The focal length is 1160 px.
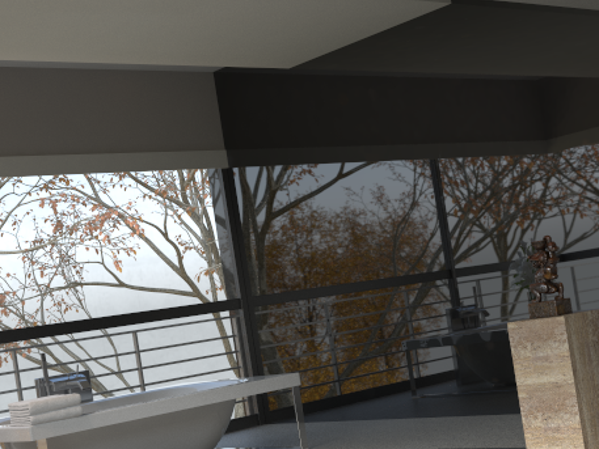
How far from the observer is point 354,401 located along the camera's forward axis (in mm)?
8848

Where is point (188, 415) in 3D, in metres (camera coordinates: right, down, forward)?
(-0.69, 1.19, 7.16)

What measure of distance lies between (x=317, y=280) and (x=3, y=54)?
3016mm

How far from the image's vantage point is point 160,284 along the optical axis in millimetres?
11139

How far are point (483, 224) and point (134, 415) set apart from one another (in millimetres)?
2700

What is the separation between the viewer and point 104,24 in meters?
7.07

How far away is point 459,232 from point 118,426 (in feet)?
8.86

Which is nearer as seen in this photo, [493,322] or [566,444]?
[566,444]

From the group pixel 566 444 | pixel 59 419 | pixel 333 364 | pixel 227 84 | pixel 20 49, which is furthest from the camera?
pixel 227 84

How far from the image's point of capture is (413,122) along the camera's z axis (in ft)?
26.9

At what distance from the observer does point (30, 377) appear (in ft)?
31.8

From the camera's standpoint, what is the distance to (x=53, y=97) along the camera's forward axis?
29.0 ft

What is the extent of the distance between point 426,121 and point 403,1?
2.92ft

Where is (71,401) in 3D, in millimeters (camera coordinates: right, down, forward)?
(-1263, 979, 6381)

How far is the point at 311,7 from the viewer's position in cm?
743

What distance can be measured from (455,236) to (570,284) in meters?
0.98

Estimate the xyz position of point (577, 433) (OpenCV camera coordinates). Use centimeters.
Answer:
(125, 94, 519)

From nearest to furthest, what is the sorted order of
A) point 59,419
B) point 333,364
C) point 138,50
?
point 59,419 → point 138,50 → point 333,364

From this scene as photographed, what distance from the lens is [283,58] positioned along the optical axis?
8.77m

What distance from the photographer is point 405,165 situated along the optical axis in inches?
327

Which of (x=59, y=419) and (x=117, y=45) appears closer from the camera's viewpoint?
(x=59, y=419)

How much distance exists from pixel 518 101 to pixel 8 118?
145 inches

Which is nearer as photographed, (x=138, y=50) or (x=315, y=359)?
(x=138, y=50)
